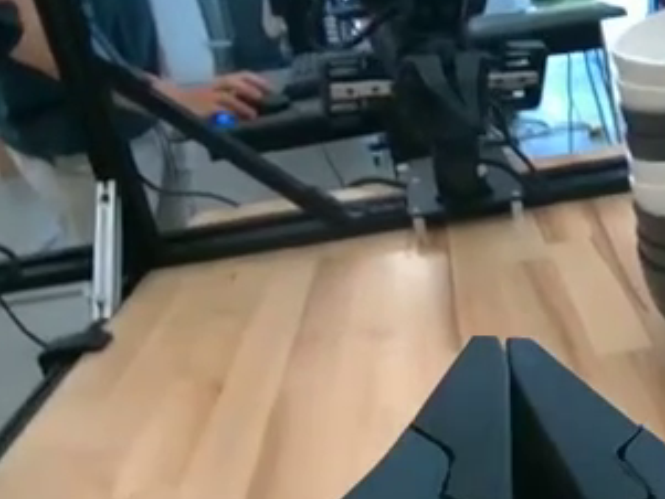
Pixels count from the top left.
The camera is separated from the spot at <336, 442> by 47 centimeters.
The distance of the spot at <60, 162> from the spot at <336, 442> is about 114 centimeters.
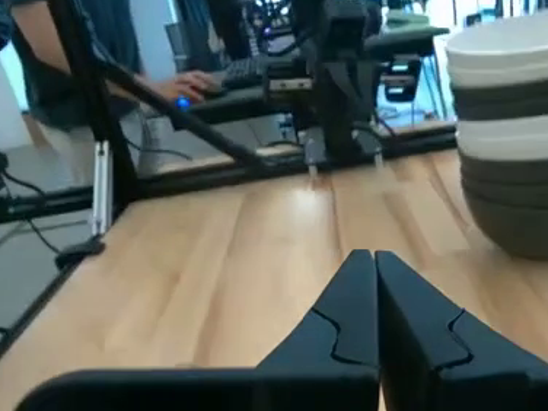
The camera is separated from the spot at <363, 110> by 49 centimeters.
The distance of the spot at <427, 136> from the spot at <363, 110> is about 33 centimeters.
